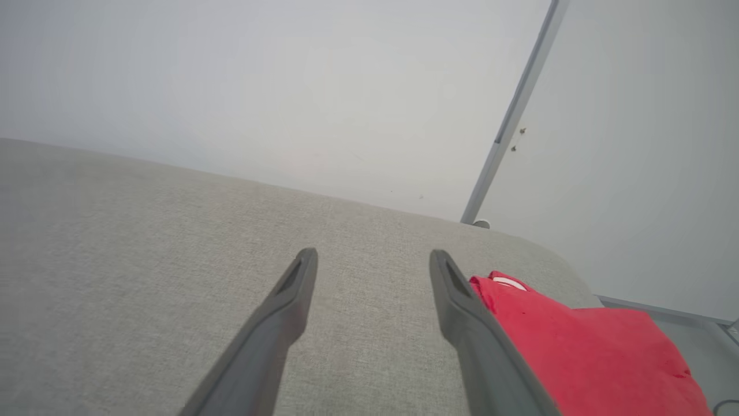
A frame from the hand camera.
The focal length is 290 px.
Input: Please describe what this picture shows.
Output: The picture shows two dark gripper fingers extended over a grey, fabric-like surface, with a red cloth item at the lower right and pale panels in the background.
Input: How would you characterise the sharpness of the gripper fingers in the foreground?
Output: The gripper fingers appear somewhat blurred and out of focus.
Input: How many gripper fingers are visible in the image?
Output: Two gripper fingers are visible.
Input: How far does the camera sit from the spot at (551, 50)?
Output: About 0.525 m.
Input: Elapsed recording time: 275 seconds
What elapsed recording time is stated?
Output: 275 seconds
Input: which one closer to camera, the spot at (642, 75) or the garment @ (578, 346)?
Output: The garment @ (578, 346), it seems.
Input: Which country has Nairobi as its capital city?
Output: Nairobi is the capital city of Kenya.
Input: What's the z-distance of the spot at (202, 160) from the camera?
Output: I'd say 0.582 m.
